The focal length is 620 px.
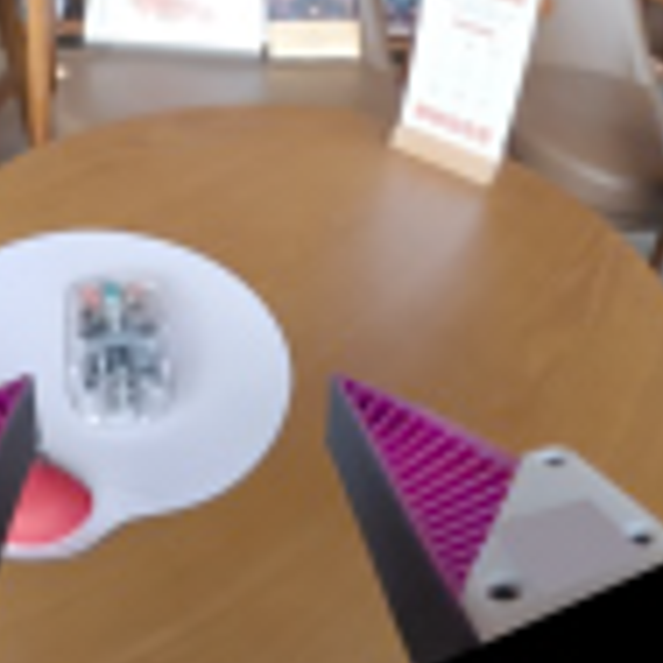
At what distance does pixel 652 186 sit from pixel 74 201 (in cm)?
80.8

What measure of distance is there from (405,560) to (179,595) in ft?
0.66

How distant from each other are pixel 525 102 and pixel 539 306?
642 mm

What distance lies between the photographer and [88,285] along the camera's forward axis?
37.1 centimetres

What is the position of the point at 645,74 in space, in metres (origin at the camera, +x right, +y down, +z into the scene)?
(0.745, -0.501, 1.181)

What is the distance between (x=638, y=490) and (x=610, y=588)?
31.8 centimetres

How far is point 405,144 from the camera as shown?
0.58 meters

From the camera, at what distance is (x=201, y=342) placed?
376mm

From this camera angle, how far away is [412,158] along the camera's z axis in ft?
1.88

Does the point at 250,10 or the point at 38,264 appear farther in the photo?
the point at 250,10

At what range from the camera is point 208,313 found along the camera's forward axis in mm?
394

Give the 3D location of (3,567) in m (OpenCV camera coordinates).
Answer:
(-0.144, 0.125, 0.252)

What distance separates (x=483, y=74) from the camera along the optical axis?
509 millimetres

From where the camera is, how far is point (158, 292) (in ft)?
1.30

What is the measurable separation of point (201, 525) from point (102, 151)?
0.36 m

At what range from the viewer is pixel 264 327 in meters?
0.40

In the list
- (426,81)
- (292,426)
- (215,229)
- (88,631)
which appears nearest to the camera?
(88,631)

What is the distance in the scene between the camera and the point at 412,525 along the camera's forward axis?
10.5 centimetres

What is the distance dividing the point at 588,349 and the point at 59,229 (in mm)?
402

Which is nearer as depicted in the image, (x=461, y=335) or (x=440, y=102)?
(x=461, y=335)

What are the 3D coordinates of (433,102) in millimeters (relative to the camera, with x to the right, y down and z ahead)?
(103, -208, 552)

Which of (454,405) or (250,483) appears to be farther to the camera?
(454,405)

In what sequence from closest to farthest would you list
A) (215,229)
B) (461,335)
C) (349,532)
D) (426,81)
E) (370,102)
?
(349,532) < (461,335) < (215,229) < (426,81) < (370,102)
